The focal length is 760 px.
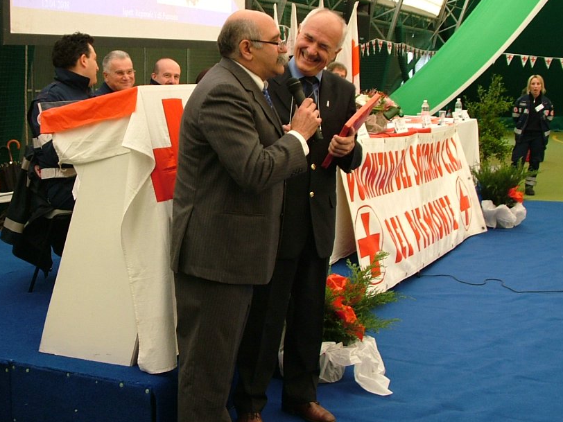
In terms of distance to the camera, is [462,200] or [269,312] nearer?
[269,312]

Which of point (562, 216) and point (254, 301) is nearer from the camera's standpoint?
point (254, 301)

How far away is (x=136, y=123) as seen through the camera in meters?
2.81

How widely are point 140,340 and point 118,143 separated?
0.75 m

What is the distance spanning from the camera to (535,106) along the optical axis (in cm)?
1016

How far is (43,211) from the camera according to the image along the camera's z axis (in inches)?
158

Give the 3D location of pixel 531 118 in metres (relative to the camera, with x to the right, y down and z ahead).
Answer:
(3.28, -1.22, 10.17)

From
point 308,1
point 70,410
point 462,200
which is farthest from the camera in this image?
point 308,1

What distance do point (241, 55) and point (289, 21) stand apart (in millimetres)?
13633

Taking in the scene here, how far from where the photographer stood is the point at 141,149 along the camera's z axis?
2.79 m

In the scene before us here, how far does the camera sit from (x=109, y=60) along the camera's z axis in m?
4.51

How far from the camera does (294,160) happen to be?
2.38m

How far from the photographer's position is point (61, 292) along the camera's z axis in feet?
9.87

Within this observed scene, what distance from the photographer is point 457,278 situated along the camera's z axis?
18.4ft

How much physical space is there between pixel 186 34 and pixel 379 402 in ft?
10.2

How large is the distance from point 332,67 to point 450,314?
260 centimetres

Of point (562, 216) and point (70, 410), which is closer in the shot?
point (70, 410)

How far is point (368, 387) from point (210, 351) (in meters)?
1.27

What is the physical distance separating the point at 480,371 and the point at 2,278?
267 centimetres

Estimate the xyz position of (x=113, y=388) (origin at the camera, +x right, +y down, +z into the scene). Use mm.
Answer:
(-611, 643, 2748)

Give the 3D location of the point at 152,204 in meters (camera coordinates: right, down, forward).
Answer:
(-0.49, -0.02, 2.83)

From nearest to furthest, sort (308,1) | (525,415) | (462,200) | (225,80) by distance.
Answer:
(225,80), (525,415), (462,200), (308,1)

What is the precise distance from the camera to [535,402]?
3464mm
